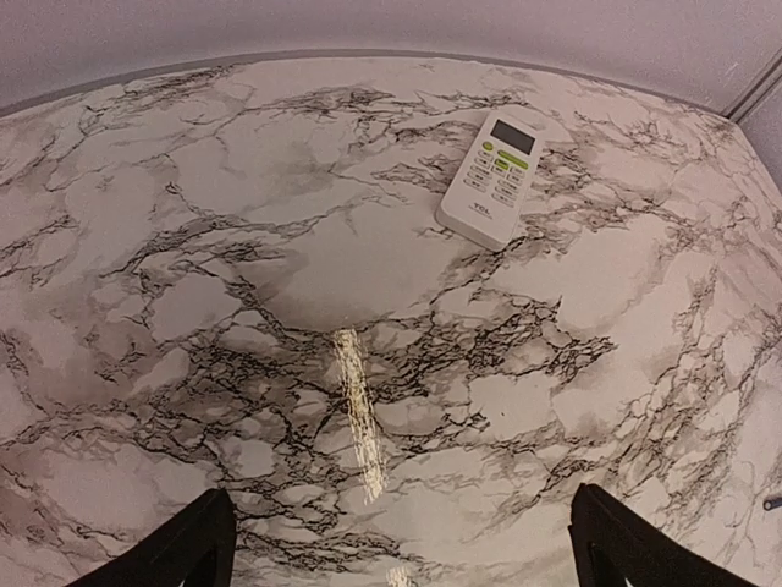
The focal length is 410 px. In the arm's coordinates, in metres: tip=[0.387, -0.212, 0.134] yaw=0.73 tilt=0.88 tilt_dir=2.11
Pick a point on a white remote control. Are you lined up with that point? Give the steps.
White remote control: pixel (479, 207)
Going straight down, the gripper lands at: (354, 499)
Offset right in the image ≈ 0.080 m
Offset up in the image ≈ 0.187 m
Image right, in the arm's axes = (cos(yaw), sin(yaw)) = (cos(0.73), sin(0.73)) = (0.745, 0.667)
Image up, in the arm's axes = (-sin(yaw), cos(yaw)) = (-0.667, 0.745)
Move = offset right × image right + offset up × image up = 0.080 × (0.745, 0.667) + 0.187 × (-0.667, 0.745) = (-0.065, 0.193) m
New position = tip + move = (0.387, -0.212) + (-0.065, 0.193) = (0.322, -0.019) m
Distance to move = √((-0.065)² + 0.193²) = 0.204 m
Lined up (within 0.02 m)? 0.204 ≥ 0.02, so no
